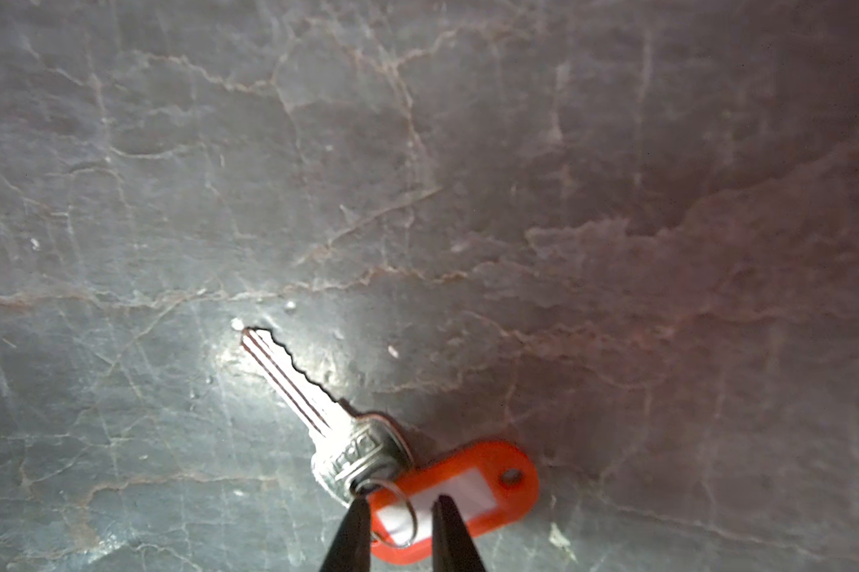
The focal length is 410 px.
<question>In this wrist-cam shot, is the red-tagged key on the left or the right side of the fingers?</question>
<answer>Easy: right.</answer>
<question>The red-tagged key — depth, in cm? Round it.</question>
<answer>Around 10 centimetres.</answer>
